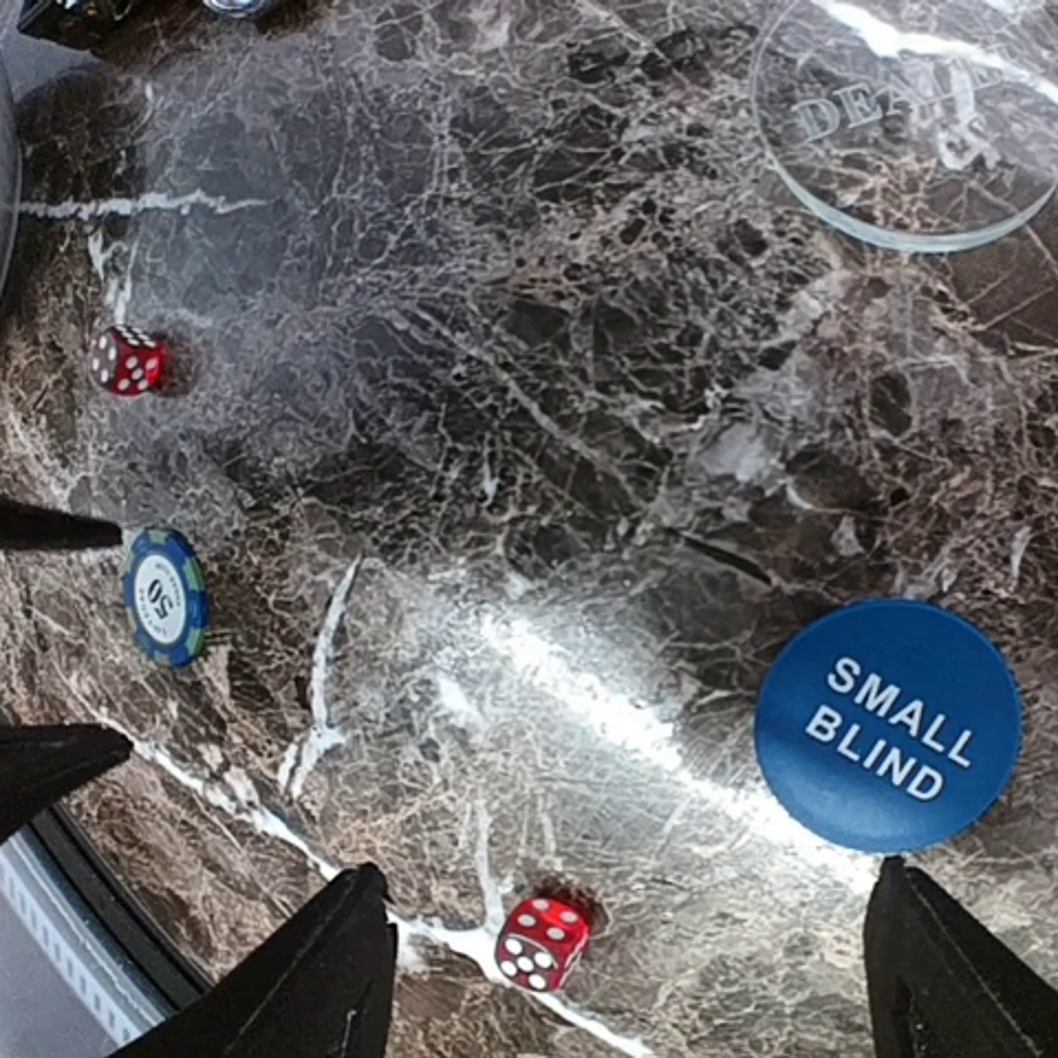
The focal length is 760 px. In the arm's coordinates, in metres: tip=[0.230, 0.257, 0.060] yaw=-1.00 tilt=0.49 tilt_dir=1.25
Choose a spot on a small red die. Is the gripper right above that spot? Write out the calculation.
Small red die: at (543, 942)
Going straight down, the gripper lands at: (712, 780)
Offset right in the picture ~ -0.032 m
Offset up in the picture ~ -0.037 m
Picture right, in the arm's axes = (cos(yaw), sin(yaw)) = (cos(-1.00), sin(-1.00)) = (0.540, -0.841)
Picture up, in the arm's axes = (-sin(yaw), cos(yaw)) = (0.841, 0.540)
Move = offset right * picture right + offset up * picture up = -0.032 * (0.540, -0.841) + (-0.037) * (0.841, 0.540) = (-0.048, 0.007) m
Target = tip + move = (0.230, 0.257) + (-0.048, 0.007) = (0.182, 0.264) m
Distance to move = sqrt((-0.048)**2 + 0.007**2) = 0.049 m
Lined up (within 0.02 m)? 0.049 >= 0.02, so no
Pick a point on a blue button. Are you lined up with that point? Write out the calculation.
Blue button: at (891, 704)
Going straight down, the gripper lands at: (712, 780)
Offset right in the picture ~ 0.033 m
Offset up in the picture ~ 0.018 m
Picture right, in the arm's axes = (cos(yaw), sin(yaw)) = (cos(-1.00), sin(-1.00)) = (0.540, -0.841)
Picture up, in the arm's axes = (-sin(yaw), cos(yaw)) = (0.841, 0.540)
Move = offset right * picture right + offset up * picture up = 0.033 * (0.540, -0.841) + 0.018 * (0.841, 0.540) = (0.033, -0.018) m
Target = tip + move = (0.230, 0.257) + (0.033, -0.018) = (0.263, 0.239) m
Distance to move = sqrt(0.033**2 + (-0.018)**2) = 0.038 m
Lined up (within 0.02 m)? 0.038 >= 0.02, so no
